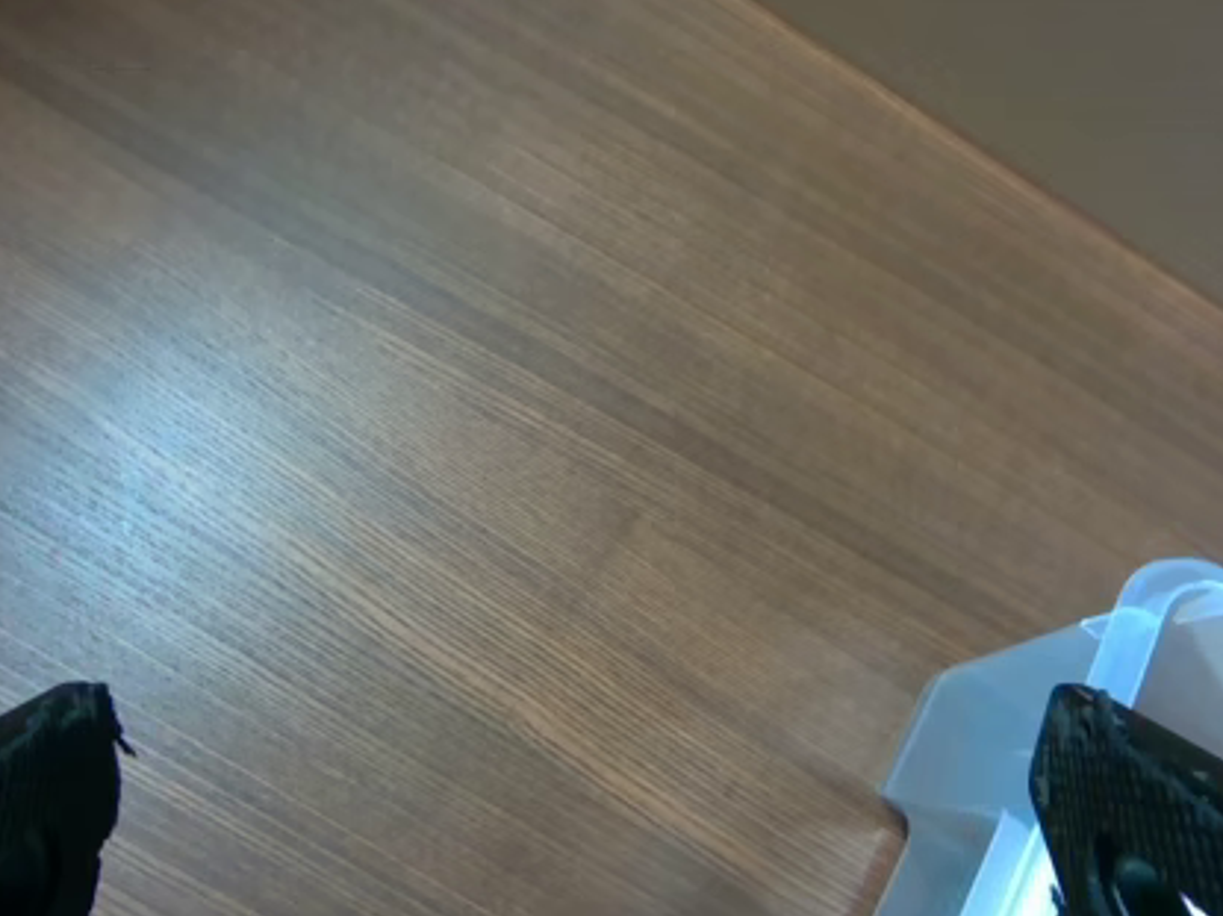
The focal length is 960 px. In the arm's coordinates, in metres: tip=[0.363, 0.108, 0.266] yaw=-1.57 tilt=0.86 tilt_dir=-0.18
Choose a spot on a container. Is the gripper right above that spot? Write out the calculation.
Container: at (1200, 655)
Going straight down, the gripper lands at: (425, 764)
Gap right in the image ≈ 0.240 m
Gap up in the image ≈ 0.034 m
Image right, in the arm's axes = (cos(yaw), sin(yaw)) = (cos(-1.57), sin(-1.57)) = (0.001, -1.000)
Image up, in the arm's axes = (-sin(yaw), cos(yaw)) = (1.000, 0.001)
Move = gap right * image right + gap up * image up = 0.240 * (0.001, -1.000) + 0.034 * (1.000, 0.001) = (0.034, -0.240) m
Target = tip + move = (0.363, 0.108) + (0.034, -0.240) = (0.397, -0.132) m
Distance to move = sqrt(0.034^2 + (-0.240)^2) = 0.242 m
Lined up (within 0.02 m)? 0.242 >= 0.02, so no
